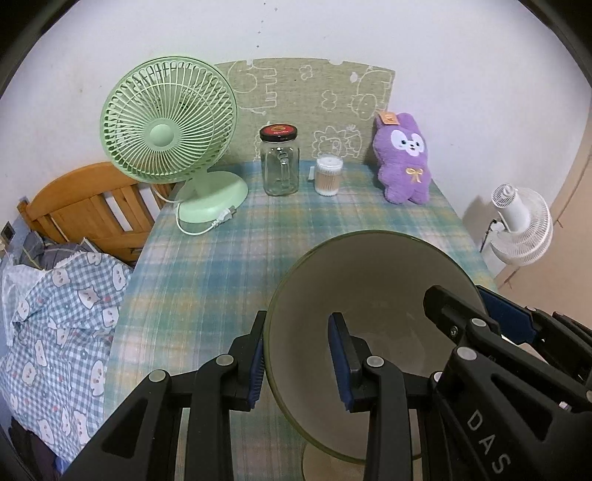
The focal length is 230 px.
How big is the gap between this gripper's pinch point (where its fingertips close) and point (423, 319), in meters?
0.085

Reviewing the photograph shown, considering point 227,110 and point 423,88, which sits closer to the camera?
point 227,110

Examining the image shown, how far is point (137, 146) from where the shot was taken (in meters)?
0.233

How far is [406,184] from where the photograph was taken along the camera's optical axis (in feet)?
1.414

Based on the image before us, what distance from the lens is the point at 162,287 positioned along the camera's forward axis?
1.071 ft

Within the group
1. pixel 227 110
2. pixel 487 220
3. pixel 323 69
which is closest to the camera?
pixel 227 110

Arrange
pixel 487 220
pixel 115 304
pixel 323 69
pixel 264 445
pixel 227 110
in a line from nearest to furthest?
1. pixel 264 445
2. pixel 227 110
3. pixel 323 69
4. pixel 115 304
5. pixel 487 220

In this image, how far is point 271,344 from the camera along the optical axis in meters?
0.094

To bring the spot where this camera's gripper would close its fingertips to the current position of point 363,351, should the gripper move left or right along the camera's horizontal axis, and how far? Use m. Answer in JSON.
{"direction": "right", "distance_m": 0.025}

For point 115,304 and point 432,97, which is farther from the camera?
point 115,304

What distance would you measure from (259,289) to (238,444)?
0.727 ft

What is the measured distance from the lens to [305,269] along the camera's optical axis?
4.66 inches

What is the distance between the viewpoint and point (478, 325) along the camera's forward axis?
0.062 m

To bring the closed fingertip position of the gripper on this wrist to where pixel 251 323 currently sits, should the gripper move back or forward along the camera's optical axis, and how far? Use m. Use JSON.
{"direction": "forward", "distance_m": 0.167}

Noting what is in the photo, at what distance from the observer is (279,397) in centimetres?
7.9

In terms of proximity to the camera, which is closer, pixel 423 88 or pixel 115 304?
pixel 423 88

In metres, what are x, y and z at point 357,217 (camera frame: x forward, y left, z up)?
(0.432, -0.116, 0.081)

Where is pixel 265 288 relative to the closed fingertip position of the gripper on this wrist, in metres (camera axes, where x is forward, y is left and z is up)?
(0.201, 0.049, -0.011)

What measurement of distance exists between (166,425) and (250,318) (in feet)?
0.848

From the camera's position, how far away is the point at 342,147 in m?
0.518

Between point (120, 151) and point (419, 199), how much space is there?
0.582 m

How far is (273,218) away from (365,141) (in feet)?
1.036

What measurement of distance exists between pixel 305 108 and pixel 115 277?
0.786 meters

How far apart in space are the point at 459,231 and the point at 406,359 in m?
0.425

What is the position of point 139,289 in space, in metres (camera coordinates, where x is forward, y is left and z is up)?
(0.321, 0.275, -0.054)

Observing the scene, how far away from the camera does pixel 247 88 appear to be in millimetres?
384

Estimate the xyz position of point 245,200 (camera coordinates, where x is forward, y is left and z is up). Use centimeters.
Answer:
(46.1, 11.1, 12.1)
